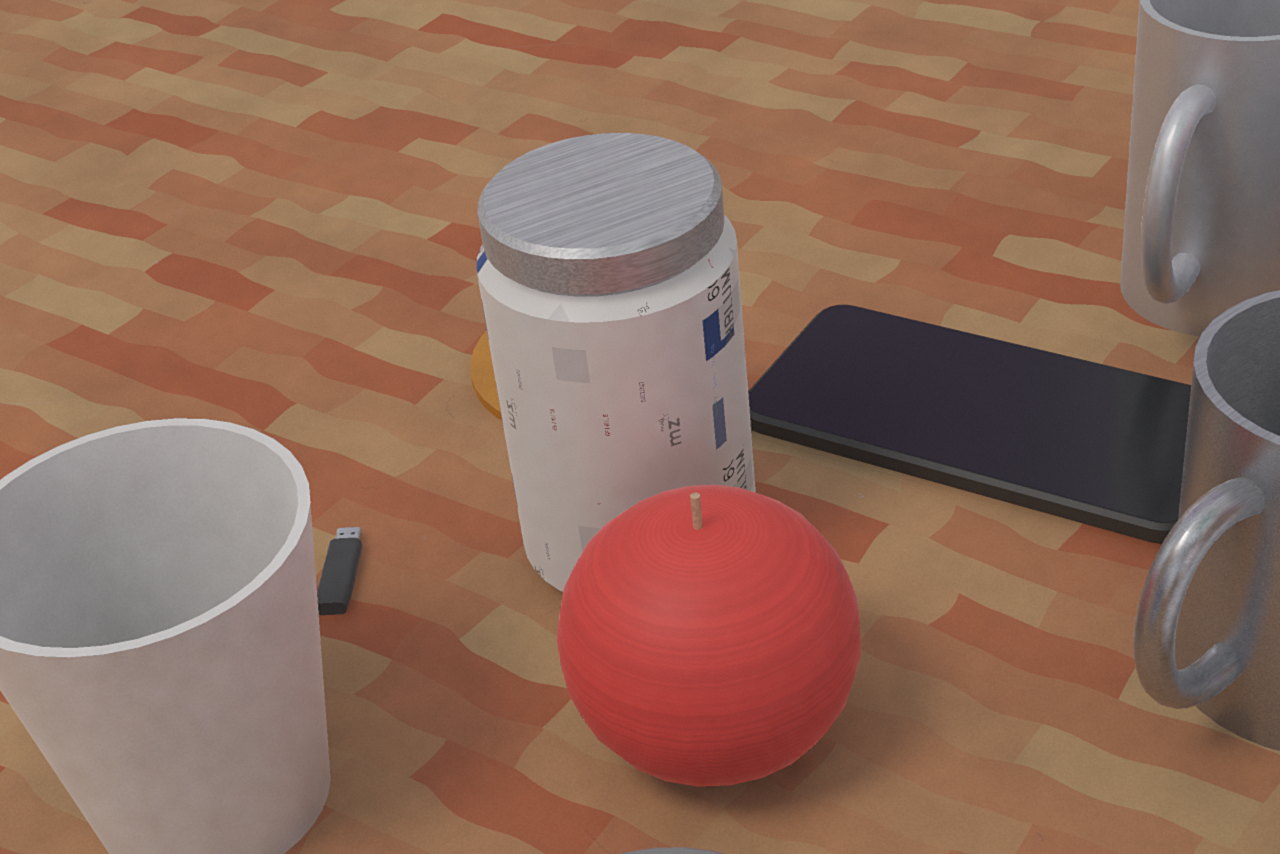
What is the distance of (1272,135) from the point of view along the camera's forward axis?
604 millimetres

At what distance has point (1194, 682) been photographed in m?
0.480

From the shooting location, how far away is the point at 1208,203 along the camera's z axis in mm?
622

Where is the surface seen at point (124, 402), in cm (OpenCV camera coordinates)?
(-18.9, -0.9, 68.4)

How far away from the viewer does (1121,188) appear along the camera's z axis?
73.9 centimetres

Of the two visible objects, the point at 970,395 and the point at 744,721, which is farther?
the point at 970,395

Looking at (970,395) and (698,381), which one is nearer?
(698,381)

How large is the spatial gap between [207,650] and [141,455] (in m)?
0.084

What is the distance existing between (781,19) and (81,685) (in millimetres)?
562

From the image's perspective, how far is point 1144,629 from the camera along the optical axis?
456 millimetres

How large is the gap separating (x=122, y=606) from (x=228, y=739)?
7.6 cm

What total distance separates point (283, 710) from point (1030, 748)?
0.200m

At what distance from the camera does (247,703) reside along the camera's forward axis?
1.505 ft

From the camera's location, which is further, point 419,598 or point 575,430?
point 419,598

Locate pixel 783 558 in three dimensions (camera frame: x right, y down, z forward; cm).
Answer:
(3.6, 3.3, 47.4)

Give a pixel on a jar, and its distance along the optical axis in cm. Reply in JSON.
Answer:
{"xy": [612, 333], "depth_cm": 50.2}

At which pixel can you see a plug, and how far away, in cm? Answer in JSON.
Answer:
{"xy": [339, 571], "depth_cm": 58.7}

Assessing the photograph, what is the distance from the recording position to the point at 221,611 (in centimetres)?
43.5

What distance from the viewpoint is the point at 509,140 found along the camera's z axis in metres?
0.821
